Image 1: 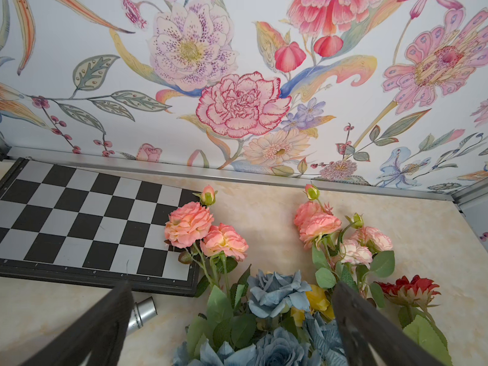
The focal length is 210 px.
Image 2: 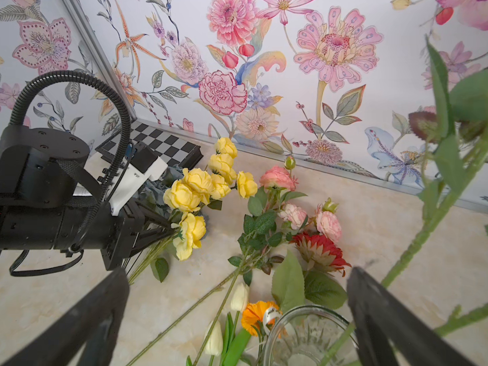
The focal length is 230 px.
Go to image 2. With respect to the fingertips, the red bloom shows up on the right side of the frame.
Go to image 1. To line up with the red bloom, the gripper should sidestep right.
